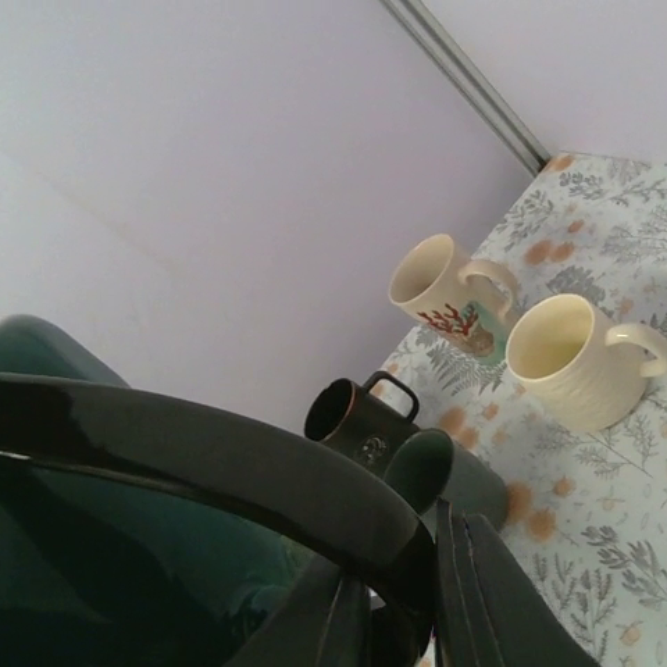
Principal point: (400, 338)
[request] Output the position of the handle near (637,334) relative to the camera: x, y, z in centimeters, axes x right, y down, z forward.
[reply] 18.6, -0.4, 46.7
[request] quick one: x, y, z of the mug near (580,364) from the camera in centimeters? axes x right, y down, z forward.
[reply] 14.5, 2.1, 47.9
